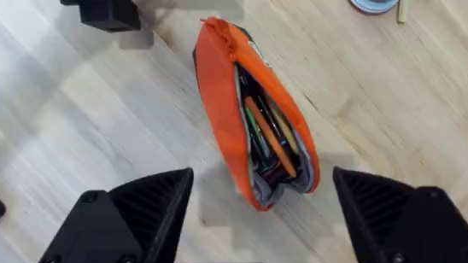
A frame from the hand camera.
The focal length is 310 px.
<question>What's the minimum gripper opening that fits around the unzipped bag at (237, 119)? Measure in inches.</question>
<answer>Probably around 3.7 inches.</answer>
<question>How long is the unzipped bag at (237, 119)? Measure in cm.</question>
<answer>Approximately 21.3 centimeters.</answer>
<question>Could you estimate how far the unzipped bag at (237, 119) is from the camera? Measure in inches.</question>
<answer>It's roughly 12.9 inches from the lens.</answer>
